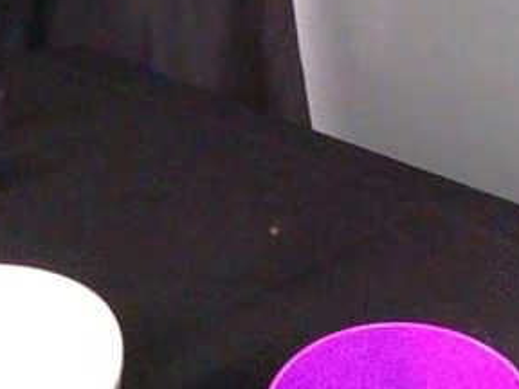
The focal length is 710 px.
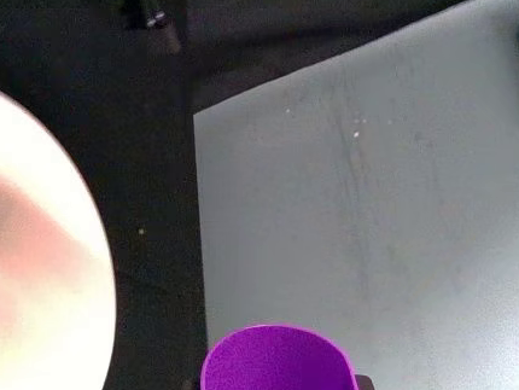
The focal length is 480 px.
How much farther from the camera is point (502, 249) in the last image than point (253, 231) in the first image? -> 27.7 cm
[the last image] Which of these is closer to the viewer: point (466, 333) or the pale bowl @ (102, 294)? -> the pale bowl @ (102, 294)
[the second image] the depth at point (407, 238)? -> about 75.7 cm
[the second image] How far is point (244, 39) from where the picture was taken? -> about 86.2 cm
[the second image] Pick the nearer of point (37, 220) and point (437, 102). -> point (37, 220)
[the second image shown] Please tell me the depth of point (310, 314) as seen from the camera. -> about 75.9 cm
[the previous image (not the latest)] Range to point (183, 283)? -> about 39.4 cm
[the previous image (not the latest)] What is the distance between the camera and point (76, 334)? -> about 23.7 cm
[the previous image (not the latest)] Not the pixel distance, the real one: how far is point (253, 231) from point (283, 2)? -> about 50.4 cm
